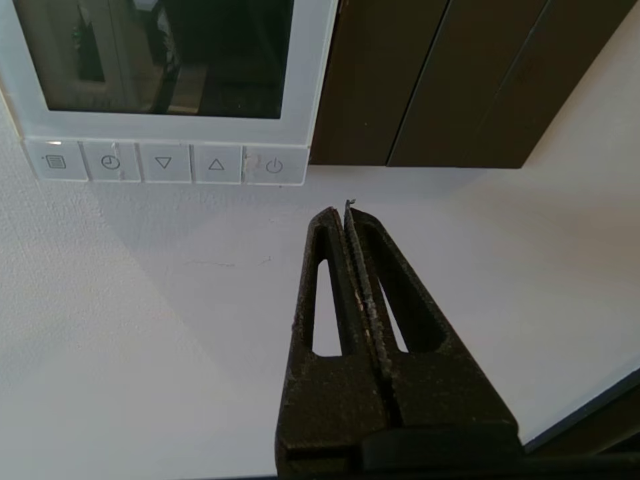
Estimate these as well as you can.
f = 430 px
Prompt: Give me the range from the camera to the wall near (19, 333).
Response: 20.3 cm.

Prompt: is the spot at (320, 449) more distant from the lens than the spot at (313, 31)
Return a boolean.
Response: False

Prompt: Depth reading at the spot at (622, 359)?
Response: 34.5 cm.

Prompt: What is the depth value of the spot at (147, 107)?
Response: 11.0 cm.

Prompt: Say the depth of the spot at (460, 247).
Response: 20.8 cm.

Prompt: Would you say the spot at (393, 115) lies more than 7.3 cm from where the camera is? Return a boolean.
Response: True

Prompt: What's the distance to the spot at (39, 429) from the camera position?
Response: 28.1 cm.

